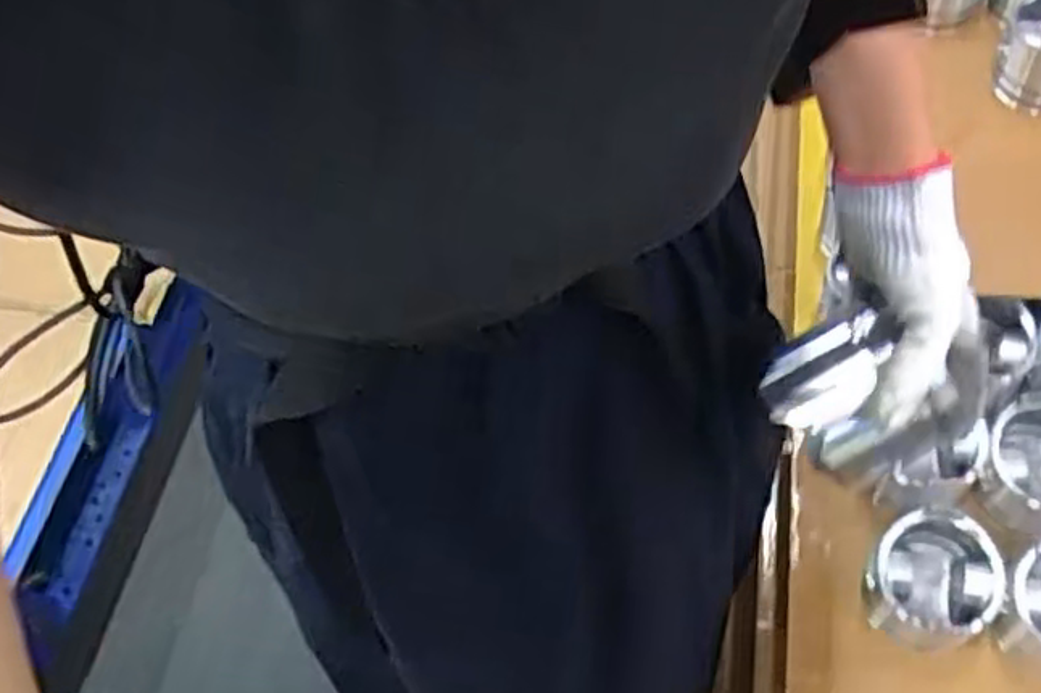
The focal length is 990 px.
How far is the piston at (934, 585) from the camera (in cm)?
76.7
